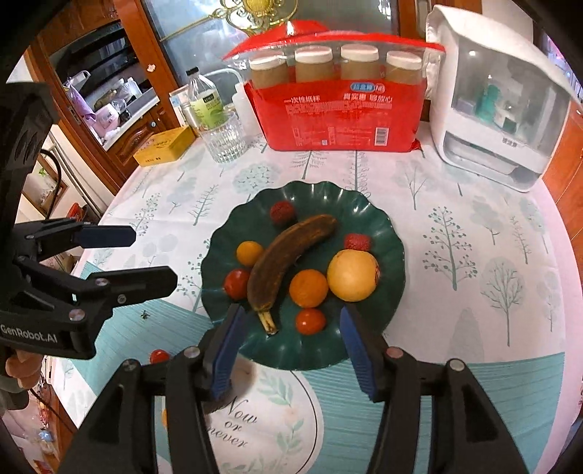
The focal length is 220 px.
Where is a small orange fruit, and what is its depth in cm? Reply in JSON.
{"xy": [250, 251], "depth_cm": 25.8}
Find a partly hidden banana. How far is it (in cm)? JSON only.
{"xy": [296, 239], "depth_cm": 24.5}
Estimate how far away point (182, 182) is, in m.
0.417
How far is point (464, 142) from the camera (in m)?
0.259
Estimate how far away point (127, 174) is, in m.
1.060
